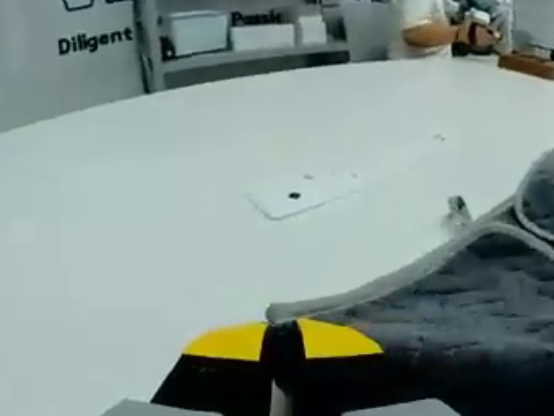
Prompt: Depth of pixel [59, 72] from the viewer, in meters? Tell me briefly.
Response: Pixel [59, 72] appears at a camera distance of 1.83 m.

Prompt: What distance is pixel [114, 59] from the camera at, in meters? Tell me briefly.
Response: In this image, the depth of pixel [114, 59] is roughly 2.00 m.

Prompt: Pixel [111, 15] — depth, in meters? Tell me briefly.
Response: Pixel [111, 15] appears at a camera distance of 1.86 m.

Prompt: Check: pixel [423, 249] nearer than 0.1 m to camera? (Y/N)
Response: N

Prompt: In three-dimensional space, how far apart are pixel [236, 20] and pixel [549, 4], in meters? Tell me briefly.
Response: Pixel [236, 20] and pixel [549, 4] sit about 5.11 m from each other.

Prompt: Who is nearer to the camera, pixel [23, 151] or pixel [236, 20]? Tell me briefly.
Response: Between pixel [23, 151] and pixel [236, 20], the lens is nearest to pixel [23, 151].

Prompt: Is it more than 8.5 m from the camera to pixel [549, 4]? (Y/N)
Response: N

